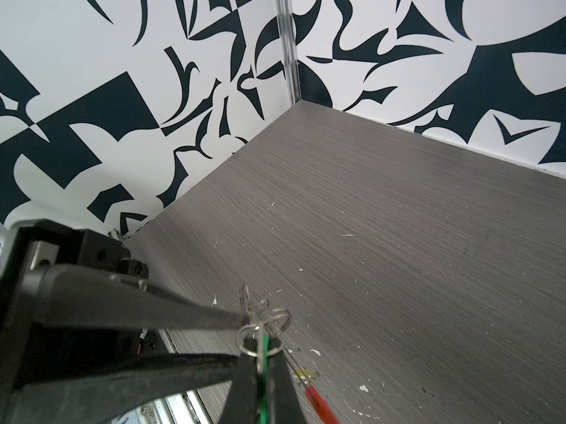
Which one is more in the foreground, the worktop at (x=414, y=257) or the point at (x=204, y=112)? Answer: The worktop at (x=414, y=257) sits closer.
Which one is more in the foreground, the point at (x=21, y=212) or the point at (x=243, y=40)? Answer: The point at (x=21, y=212) sits closer.
Which one is more in the foreground, the point at (x=240, y=115) or the point at (x=80, y=217)? Answer: The point at (x=80, y=217) sits closer.
Which one is more in the foreground, the point at (x=148, y=208) or the point at (x=455, y=387)? Answer: The point at (x=455, y=387) sits closer.
For the log: distance between the point at (x=243, y=40) and the worktop at (x=414, y=257)? Answer: Approximately 0.675 m.
